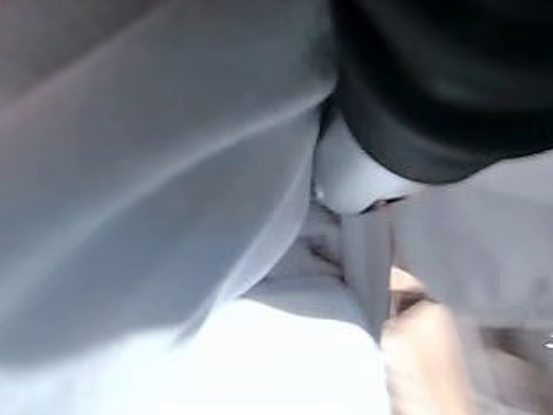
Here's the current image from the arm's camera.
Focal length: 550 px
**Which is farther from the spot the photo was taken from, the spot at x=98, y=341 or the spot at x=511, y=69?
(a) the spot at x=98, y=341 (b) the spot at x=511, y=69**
a

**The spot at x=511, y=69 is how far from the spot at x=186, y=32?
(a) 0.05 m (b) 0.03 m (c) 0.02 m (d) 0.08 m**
a

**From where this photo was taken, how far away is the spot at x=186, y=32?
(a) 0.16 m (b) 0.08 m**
b

